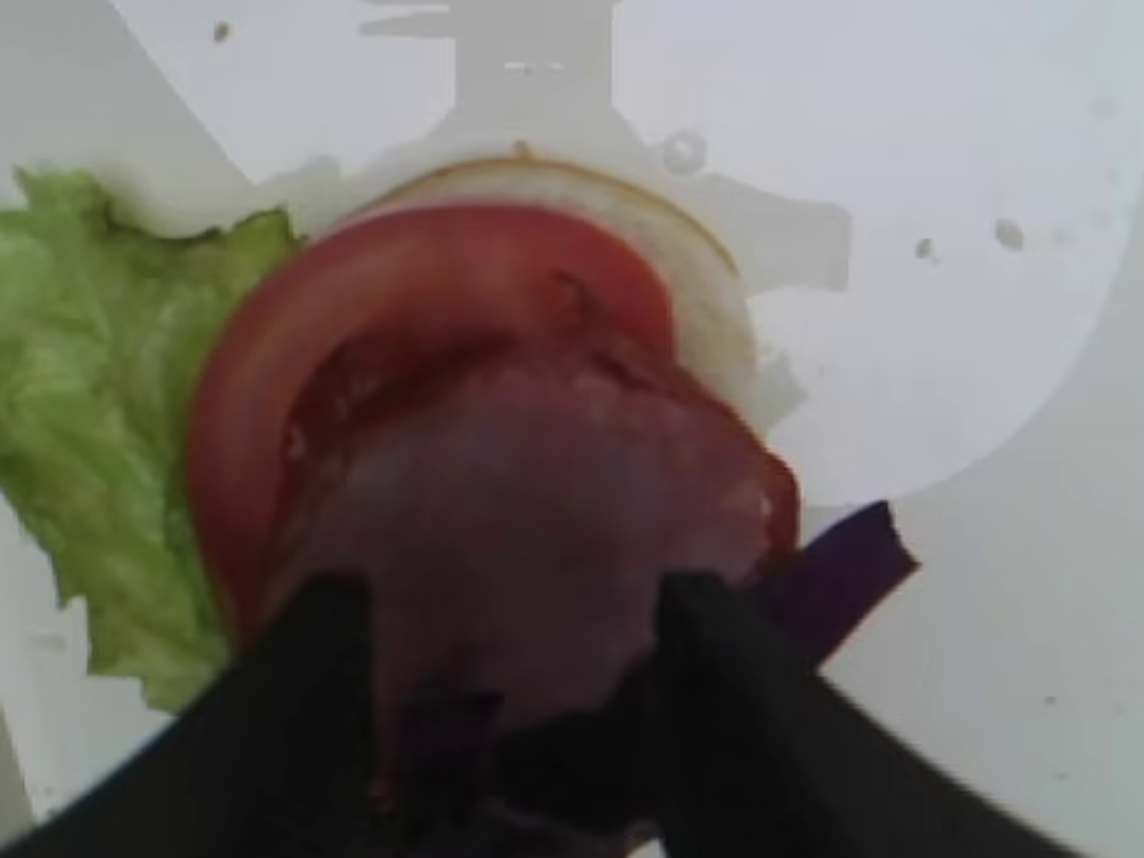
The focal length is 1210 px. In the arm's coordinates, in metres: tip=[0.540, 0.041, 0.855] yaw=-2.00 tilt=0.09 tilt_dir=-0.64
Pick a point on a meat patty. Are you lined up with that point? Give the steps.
Meat patty: at (558, 498)
Where the gripper would land: (512, 578)
Error right in the picture ≈ 0.006 m
Error up in the picture ≈ 0.009 m
Picture right, in the arm's axes = (cos(yaw), sin(yaw)) = (cos(-2.00), sin(-2.00)) = (-0.416, -0.909)
Picture up, in the arm's axes = (-sin(yaw), cos(yaw)) = (0.909, -0.416)
Move = error right × picture right + error up × picture up = 0.006 × (-0.416, -0.909) + 0.009 × (0.909, -0.416) = (0.006, -0.009) m
Goal = tip + move = (0.540, 0.041) + (0.006, -0.009) = (0.546, 0.032) m
Distance to move = √(0.006² + (-0.009)²) = 0.011 m
Lined up (within 0.02 m)? 0.011 < 0.02, so yes
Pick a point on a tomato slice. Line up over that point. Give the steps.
Tomato slice: at (307, 339)
Where the gripper would land: (512, 578)
Error right in the picture ≈ -0.023 m
Error up in the picture ≈ 0.026 m
Picture right, in the arm's axes = (cos(yaw), sin(yaw)) = (cos(-2.00), sin(-2.00)) = (-0.416, -0.909)
Picture up, in the arm's axes = (-sin(yaw), cos(yaw)) = (0.909, -0.416)
Move = error right × picture right + error up × picture up = -0.023 × (-0.416, -0.909) + 0.026 × (0.909, -0.416) = (0.033, 0.010) m
Goal = tip + move = (0.540, 0.041) + (0.033, 0.010) = (0.573, 0.051) m
Distance to move = √(0.033² + 0.010²) = 0.034 m
Lined up before moving (within 0.02 m)? 0.034 ≥ 0.02, so no
